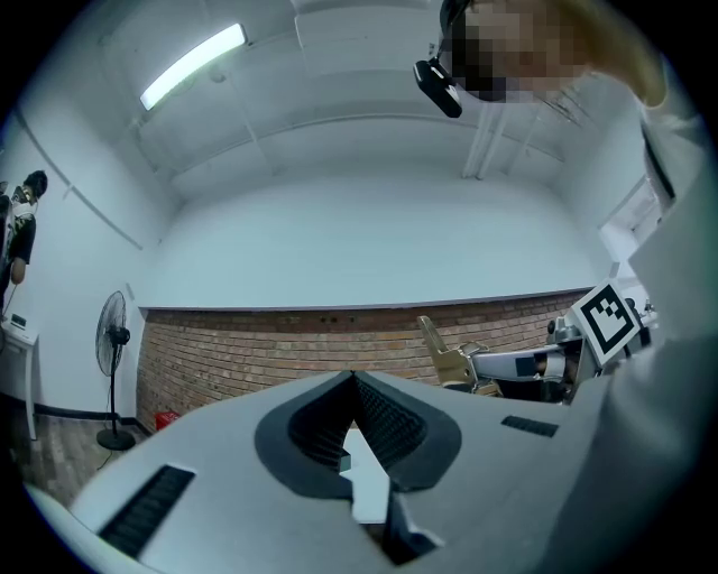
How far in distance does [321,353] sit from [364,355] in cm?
27.7

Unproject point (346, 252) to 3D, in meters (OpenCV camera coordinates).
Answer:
(-0.092, -0.244, 1.178)

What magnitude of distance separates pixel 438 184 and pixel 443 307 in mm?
1262

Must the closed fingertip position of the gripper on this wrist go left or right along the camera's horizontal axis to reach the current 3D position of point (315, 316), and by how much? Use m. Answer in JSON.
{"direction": "left", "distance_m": 0.310}

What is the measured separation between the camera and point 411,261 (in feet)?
3.68

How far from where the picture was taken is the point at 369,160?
169.9cm

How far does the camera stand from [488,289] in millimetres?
1006

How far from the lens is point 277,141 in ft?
4.75

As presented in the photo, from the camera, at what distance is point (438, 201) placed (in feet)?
4.49

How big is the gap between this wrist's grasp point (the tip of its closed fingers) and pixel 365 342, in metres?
1.00

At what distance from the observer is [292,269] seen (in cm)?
114.9

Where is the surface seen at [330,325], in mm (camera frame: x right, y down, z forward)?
(-194, 261, 1120)

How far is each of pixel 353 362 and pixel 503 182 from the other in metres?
2.64

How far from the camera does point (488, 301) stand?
1.03 m

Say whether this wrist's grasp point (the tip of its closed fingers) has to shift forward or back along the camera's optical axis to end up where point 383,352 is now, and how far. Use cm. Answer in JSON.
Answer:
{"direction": "forward", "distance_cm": 91.6}

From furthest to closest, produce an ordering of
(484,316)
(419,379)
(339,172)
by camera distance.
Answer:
(339,172)
(484,316)
(419,379)

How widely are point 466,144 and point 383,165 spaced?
3.590 feet

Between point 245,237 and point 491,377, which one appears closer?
point 491,377

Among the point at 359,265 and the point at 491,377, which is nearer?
the point at 491,377

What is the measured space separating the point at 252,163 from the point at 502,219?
9.303 feet

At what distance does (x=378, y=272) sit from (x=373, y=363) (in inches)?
22.96

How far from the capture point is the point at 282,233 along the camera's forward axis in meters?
1.30

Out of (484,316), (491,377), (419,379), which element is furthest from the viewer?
(484,316)

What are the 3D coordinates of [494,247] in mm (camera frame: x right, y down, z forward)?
(1098, -326, 1144)

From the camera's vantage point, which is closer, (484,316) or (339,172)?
(484,316)

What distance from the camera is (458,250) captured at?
1.14m

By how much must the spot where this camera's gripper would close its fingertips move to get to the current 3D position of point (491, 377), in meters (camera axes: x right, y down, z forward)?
(0.133, 0.043, 0.030)
